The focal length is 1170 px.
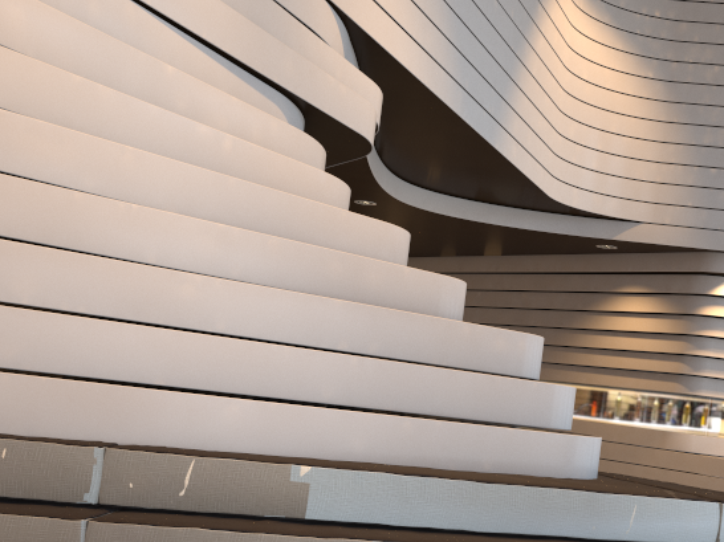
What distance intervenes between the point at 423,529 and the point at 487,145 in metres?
4.78

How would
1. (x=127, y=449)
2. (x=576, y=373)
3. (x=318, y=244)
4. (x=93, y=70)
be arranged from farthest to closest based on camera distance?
(x=576, y=373) → (x=318, y=244) → (x=93, y=70) → (x=127, y=449)

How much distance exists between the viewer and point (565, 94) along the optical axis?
9.81 m

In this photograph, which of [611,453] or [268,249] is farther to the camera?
[611,453]

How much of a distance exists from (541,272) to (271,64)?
757 cm

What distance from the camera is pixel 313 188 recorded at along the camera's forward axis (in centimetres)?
458

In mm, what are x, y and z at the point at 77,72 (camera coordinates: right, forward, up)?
(-868, 3636, 603)

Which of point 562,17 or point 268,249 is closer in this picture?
point 268,249

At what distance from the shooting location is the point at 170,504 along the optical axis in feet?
10.6

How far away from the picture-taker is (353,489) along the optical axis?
11.3 feet

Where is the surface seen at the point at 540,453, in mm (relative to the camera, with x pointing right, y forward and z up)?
(640, 4150, -656)

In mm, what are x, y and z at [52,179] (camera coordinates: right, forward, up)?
(-891, 3403, 261)

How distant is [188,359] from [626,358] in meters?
8.37

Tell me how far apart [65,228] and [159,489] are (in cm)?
80

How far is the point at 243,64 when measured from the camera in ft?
15.3

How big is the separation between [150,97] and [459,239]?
25.6 ft

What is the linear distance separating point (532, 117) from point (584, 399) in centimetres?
419

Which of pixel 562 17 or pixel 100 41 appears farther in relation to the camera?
pixel 562 17

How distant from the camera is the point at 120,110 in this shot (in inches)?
146

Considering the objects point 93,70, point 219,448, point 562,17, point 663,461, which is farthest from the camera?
point 663,461

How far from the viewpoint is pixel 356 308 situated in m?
3.95

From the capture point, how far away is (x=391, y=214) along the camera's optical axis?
1048 cm

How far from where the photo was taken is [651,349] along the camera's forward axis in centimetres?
1101
